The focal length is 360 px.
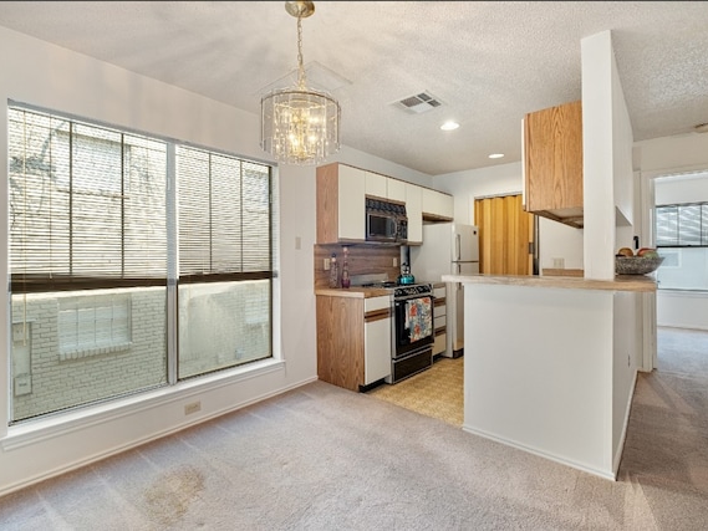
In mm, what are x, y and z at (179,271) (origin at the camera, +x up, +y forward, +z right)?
(-48, 2768, -1341)

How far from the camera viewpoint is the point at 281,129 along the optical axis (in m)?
2.10

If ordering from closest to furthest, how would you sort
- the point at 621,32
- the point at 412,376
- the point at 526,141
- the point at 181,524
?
the point at 181,524 < the point at 621,32 < the point at 526,141 < the point at 412,376

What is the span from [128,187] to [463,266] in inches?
149

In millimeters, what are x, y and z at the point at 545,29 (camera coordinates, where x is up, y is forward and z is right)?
(1285, 2011, 1040)

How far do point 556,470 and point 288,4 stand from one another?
2.90 metres

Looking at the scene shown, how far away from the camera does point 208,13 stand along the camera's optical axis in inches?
71.8

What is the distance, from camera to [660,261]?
2.52 m

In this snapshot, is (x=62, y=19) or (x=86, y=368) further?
(x=86, y=368)

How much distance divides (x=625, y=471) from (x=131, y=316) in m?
3.30

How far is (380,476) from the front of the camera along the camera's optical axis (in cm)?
210

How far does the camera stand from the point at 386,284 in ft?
14.3

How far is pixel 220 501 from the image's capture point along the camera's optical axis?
6.16 ft

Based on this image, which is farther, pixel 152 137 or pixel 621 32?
pixel 152 137

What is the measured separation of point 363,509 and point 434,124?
3.12 m

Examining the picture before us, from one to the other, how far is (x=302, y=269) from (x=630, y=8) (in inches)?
115

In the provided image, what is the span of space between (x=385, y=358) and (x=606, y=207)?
7.43ft

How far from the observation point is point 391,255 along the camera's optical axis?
16.1 feet

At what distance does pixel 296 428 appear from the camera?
2.71m

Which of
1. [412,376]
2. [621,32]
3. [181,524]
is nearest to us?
[181,524]

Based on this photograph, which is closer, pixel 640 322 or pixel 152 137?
pixel 152 137

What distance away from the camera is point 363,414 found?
2.95 m

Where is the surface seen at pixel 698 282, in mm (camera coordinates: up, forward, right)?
(-300, 6436, 5927)
